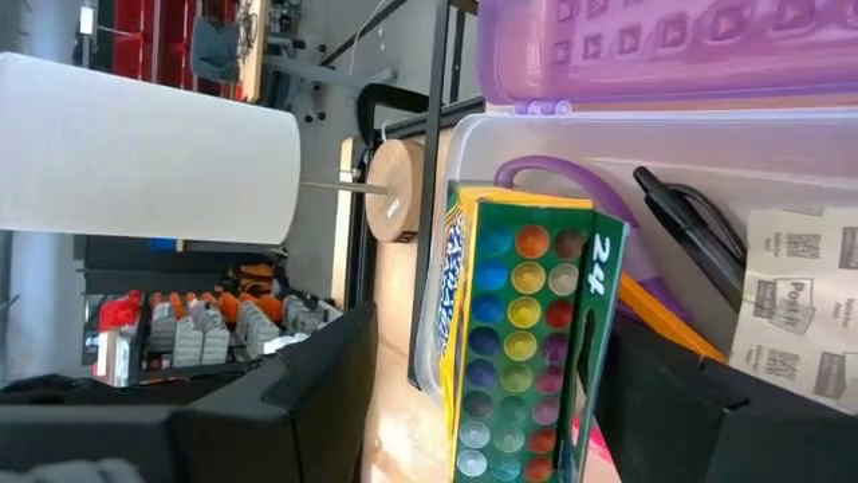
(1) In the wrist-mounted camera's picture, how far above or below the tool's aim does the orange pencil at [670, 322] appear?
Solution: down by 0.4 inches
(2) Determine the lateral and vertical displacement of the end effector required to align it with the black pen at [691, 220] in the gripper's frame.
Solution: right by 2.7 inches and up by 0.6 inches
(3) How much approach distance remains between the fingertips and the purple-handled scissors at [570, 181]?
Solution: about 2.7 inches
